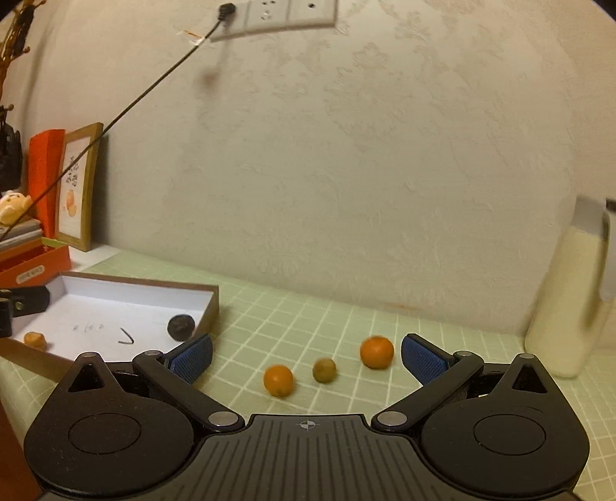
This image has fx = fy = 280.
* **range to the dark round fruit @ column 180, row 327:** 13 in.
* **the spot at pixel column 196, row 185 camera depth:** 21 in.
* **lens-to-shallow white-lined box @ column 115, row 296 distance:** 16 in.
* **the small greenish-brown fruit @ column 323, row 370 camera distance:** 12 in.
